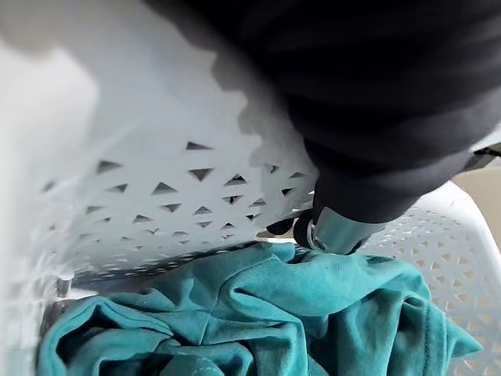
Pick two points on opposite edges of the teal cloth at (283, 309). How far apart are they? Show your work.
Real span ≈ 19.4 cm
Endpoints: (66, 309), (440, 309)
Span in the image = 440 − 66 = 374 px
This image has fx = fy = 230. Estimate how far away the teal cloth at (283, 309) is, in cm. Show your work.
Distance = focal length × real span / span in the image = 230 × 19.4 / 374 = 11.9 cm
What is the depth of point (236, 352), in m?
0.113
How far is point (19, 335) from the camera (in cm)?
6.9
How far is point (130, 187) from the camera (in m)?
0.068
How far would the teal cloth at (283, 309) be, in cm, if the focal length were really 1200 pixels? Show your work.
Distance = focal length × real span / span in the image = 1200 × 19.4 / 374 = 62.2 cm
